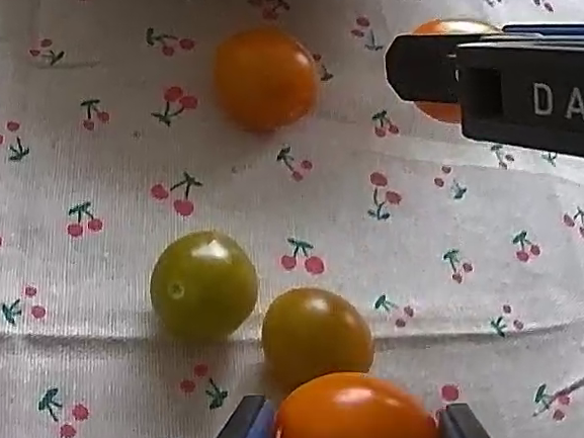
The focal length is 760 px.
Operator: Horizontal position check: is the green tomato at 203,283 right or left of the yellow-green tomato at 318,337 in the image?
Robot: Left.
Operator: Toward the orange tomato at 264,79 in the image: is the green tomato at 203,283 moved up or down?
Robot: Up.
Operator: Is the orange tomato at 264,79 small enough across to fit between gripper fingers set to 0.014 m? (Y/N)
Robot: N.
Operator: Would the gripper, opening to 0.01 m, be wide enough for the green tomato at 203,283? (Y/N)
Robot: N.
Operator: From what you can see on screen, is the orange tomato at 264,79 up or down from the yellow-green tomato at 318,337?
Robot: Up.
